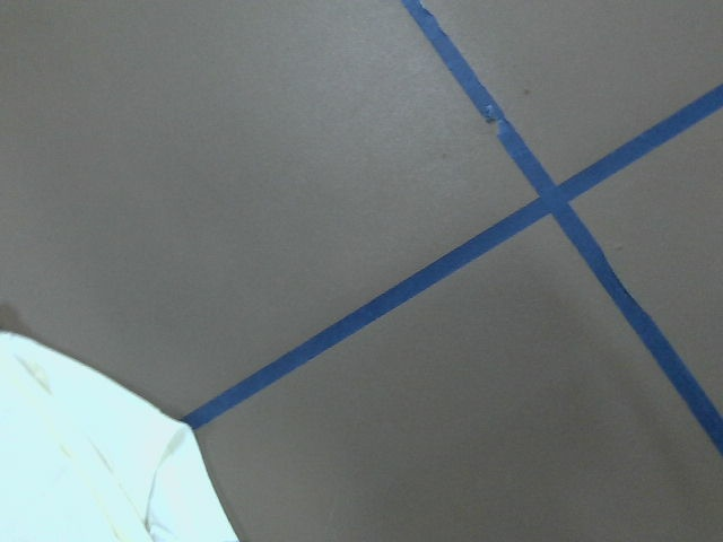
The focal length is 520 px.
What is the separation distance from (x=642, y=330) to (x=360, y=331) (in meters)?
0.139

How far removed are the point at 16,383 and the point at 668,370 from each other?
364mm

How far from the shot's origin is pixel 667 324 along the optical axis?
25.0 centimetres

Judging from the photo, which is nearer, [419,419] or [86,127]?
[419,419]

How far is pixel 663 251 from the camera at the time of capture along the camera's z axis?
25.5 centimetres

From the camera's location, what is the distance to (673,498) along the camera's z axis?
0.785ft

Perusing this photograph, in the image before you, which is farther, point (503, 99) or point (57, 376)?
point (57, 376)

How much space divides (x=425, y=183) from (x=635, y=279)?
0.380 ft

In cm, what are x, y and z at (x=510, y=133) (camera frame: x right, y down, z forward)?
(7.8, -7.2, 27.9)

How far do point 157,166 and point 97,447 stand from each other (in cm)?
16.9

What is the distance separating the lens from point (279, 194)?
11.91 inches

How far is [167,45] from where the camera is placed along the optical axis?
0.334 meters

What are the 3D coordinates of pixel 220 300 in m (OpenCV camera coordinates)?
(-0.082, 0.018, 0.300)

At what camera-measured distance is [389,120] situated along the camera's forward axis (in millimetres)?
295

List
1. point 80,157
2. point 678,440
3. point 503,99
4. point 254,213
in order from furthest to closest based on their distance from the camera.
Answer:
1. point 80,157
2. point 254,213
3. point 503,99
4. point 678,440

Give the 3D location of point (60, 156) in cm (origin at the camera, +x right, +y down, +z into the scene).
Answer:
(-19.6, -7.3, 33.9)

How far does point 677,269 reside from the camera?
252 mm

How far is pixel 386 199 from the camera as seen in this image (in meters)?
0.289

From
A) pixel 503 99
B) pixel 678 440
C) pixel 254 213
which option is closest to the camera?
pixel 678 440

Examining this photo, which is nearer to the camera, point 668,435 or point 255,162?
point 668,435

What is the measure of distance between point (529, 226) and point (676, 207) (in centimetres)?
7.0

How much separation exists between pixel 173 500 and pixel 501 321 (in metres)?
0.202

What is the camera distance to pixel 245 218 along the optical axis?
305mm
